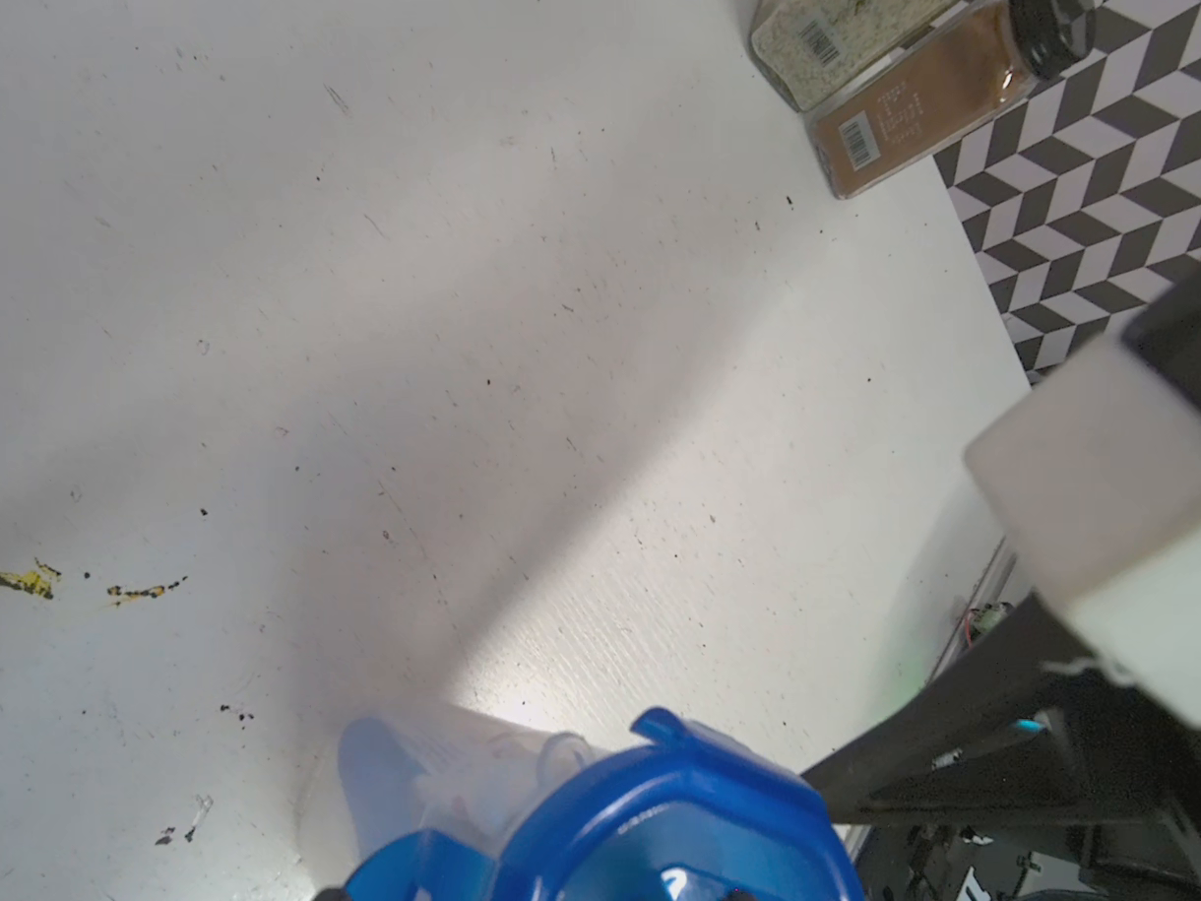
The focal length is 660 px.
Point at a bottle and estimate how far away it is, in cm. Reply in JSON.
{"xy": [1016, 37], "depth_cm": 27.5}
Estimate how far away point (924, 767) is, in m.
0.155
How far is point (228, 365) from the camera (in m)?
0.208
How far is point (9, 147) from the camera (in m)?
0.182
